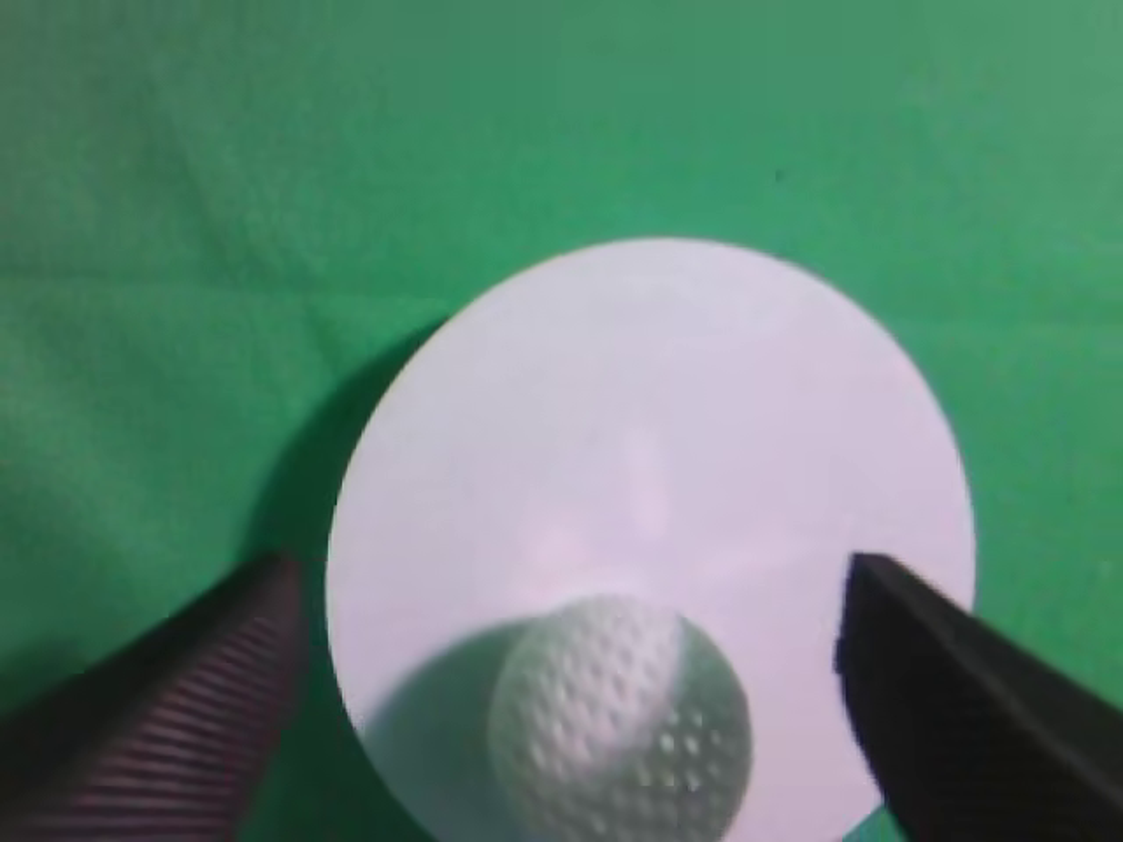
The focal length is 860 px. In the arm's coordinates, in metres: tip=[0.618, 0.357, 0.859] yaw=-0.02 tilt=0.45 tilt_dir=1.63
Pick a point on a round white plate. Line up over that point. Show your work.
Round white plate: pixel (667, 441)
Where the gripper would land: (583, 575)
Offset right in the picture ≈ 0.016 m
Offset up in the picture ≈ 0.026 m
Picture right, in the arm's axes = (cos(yaw), sin(yaw)) = (cos(-0.02), sin(-0.02)) = (1.000, -0.020)
Picture up, in the arm's axes = (-sin(yaw), cos(yaw)) = (0.020, 1.000)
Move = offset right × picture right + offset up × picture up = 0.016 × (1.000, -0.020) + 0.026 × (0.020, 1.000) = (0.017, 0.026) m
Target = tip + move = (0.618, 0.357) + (0.017, 0.026) = (0.635, 0.383) m
Distance to move = √(0.017² + 0.026²) = 0.031 m
Lined up to begin with (within 0.02 m)? 0.031 ≥ 0.02, so no
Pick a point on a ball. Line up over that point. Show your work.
Ball: pixel (620, 723)
Where the gripper would land: (583, 575)
Offset right in the picture ≈ 0.006 m
Offset up in the picture ≈ -0.016 m
Picture right, in the arm's axes = (cos(yaw), sin(yaw)) = (cos(-0.02), sin(-0.02)) = (1.000, -0.020)
Picture up, in the arm's axes = (-sin(yaw), cos(yaw)) = (0.020, 1.000)
Move = offset right × picture right + offset up × picture up = 0.006 × (1.000, -0.020) + (-0.016) × (0.020, 1.000) = (0.006, -0.016) m
Target = tip + move = (0.618, 0.357) + (0.006, -0.016) = (0.624, 0.341) m
Distance to move = √(0.006² + (-0.016)²) = 0.017 m
Lined up to begin with (within 0.02 m)? 0.017 < 0.02, so yes
